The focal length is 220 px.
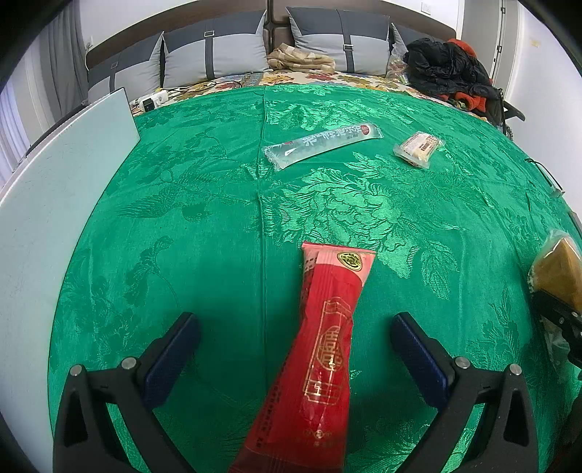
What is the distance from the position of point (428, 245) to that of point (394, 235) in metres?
0.028

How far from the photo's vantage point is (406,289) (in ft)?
0.399

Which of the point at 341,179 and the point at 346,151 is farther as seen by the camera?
the point at 346,151

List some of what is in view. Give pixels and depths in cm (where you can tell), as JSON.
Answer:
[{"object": "red packet", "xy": [319, 349], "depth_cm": 7.5}, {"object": "clear sachet", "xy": [321, 143]}, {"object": "small biscuit pack", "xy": [418, 147], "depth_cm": 20.0}]

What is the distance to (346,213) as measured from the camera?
158 mm

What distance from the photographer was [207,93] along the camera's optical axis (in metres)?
0.627

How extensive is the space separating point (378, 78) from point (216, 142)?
3.722ft

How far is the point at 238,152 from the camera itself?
210 millimetres

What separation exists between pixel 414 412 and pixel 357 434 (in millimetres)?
32

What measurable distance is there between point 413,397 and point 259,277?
10.9cm

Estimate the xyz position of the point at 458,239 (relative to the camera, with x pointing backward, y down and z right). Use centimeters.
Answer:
(-14.3, -0.8, 13.1)

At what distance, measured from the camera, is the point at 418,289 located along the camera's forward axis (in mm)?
121

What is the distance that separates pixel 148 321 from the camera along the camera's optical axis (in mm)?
110

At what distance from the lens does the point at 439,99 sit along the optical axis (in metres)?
0.751

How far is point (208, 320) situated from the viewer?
0.369 feet

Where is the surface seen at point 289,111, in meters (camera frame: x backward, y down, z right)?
(-0.281, -0.201, -0.006)

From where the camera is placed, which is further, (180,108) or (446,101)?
(446,101)

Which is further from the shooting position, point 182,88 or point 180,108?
point 182,88
